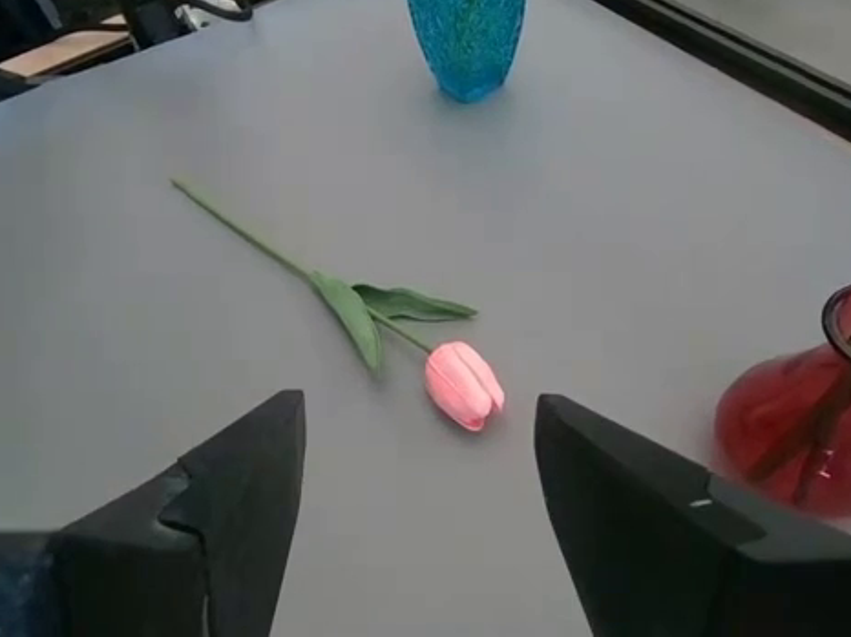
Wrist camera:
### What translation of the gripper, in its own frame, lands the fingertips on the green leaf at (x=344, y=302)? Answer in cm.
Using the gripper's own axes, the move from the fingertips to the green leaf at (x=344, y=302) is 2.6 centimetres to the left, 6.4 centimetres down and 24.3 centimetres forward.

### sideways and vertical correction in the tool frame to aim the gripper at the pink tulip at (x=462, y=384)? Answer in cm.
In the gripper's frame, pointing the fingers straight at the pink tulip at (x=462, y=384) calls for a shift of 3.6 centimetres to the right and 8.2 centimetres down.

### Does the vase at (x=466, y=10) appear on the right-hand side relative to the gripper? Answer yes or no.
Yes.

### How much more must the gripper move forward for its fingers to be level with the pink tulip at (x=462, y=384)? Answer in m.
It's 0.169 metres.

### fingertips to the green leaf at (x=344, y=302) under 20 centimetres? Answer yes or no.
No.

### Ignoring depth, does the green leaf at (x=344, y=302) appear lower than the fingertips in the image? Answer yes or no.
No.

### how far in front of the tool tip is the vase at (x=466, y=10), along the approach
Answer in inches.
Approximately 14.0 inches.

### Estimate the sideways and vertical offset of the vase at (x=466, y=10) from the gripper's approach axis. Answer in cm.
The sideways and vertical offset from the gripper's axis to the vase at (x=466, y=10) is 5.5 centimetres to the right and 10.9 centimetres up.

